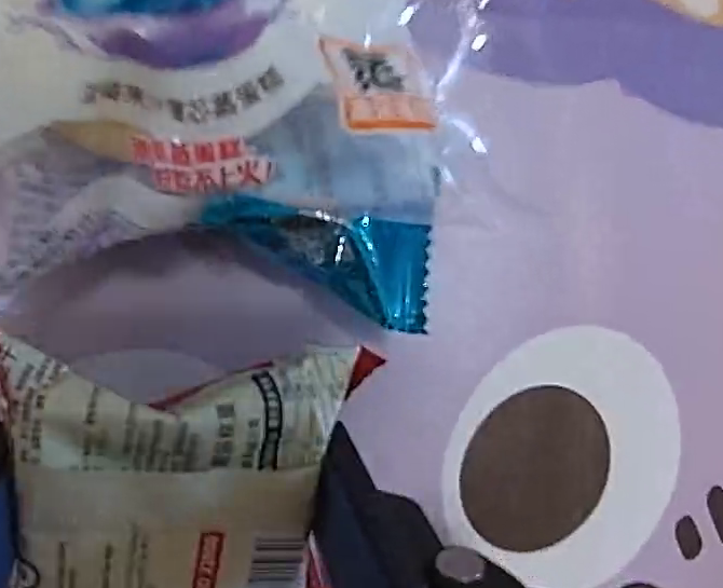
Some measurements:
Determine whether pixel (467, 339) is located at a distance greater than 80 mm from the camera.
yes
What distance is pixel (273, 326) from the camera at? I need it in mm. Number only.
138
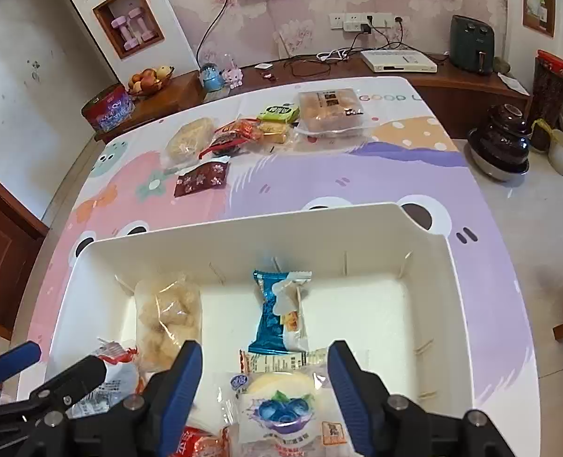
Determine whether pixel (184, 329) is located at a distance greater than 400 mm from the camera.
no
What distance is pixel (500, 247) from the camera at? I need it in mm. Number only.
237
